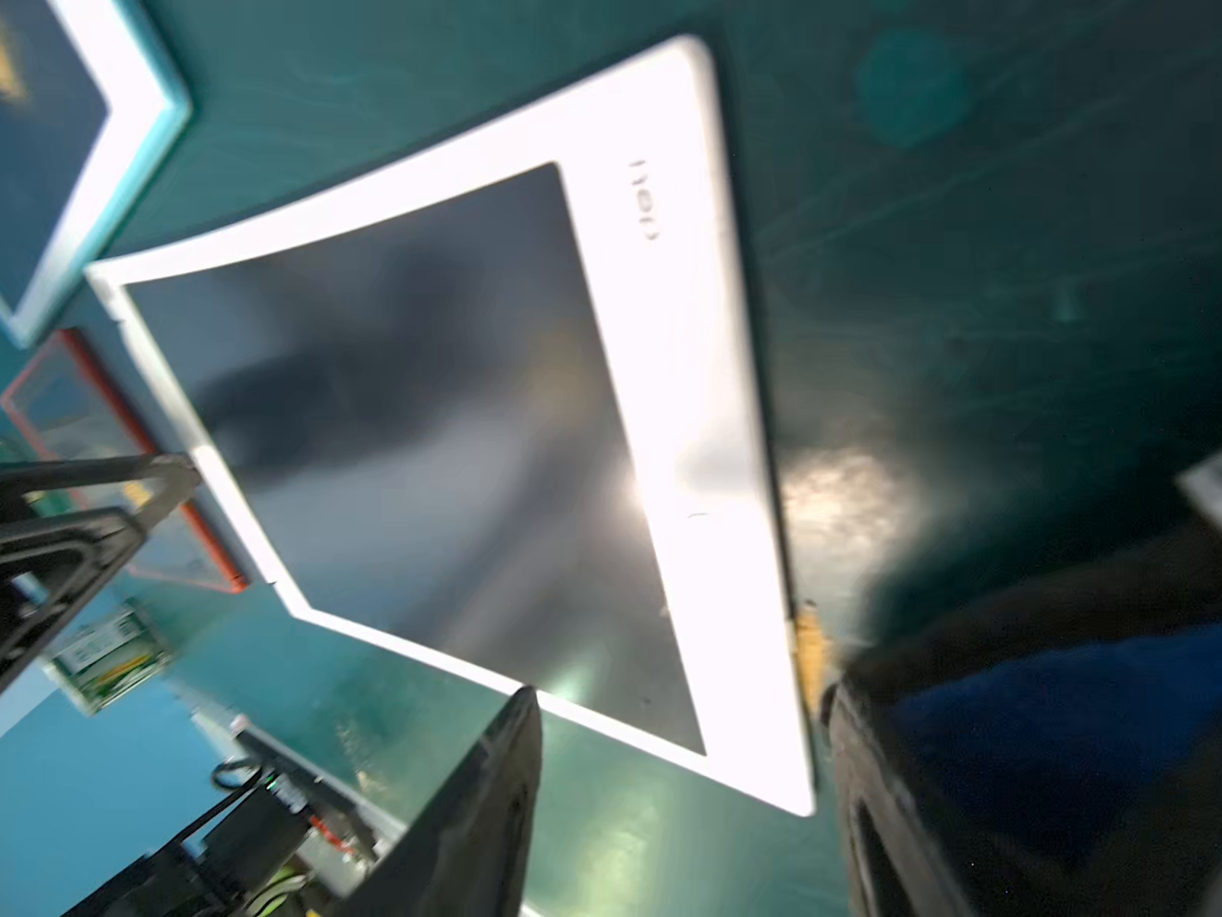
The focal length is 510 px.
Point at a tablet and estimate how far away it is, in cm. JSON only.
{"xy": [443, 361], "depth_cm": 12.6}
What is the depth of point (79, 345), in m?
0.23
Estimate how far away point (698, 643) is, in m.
0.13
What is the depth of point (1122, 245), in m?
0.06
